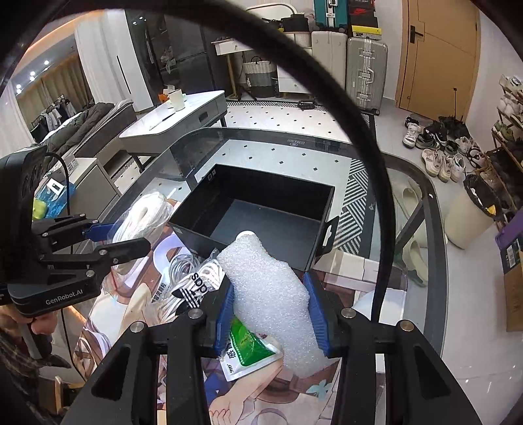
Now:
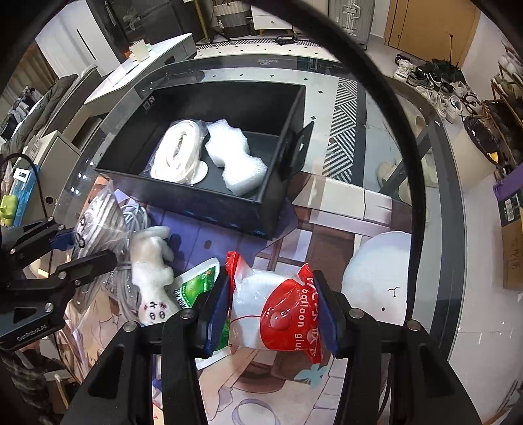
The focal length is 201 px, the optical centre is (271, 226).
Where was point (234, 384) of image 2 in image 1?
[258, 395]
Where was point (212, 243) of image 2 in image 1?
hidden
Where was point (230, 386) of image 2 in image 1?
[254, 397]
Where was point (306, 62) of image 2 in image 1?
[327, 145]
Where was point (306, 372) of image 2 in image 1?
[316, 387]
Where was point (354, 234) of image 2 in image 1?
[354, 290]
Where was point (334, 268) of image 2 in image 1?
hidden
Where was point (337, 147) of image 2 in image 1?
[349, 216]
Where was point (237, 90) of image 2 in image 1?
[280, 181]
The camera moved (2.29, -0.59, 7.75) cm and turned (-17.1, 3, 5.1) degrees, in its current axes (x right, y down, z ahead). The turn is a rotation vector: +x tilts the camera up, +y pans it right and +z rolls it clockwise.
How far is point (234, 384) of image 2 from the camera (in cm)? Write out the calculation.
Same point in image 1: (258, 395)
Lens distortion: too large to triangulate
Depth ≈ 13.4 cm
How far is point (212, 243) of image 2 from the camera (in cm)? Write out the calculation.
Same point in image 1: hidden, so can't triangulate
Depth ≈ 17.6 cm
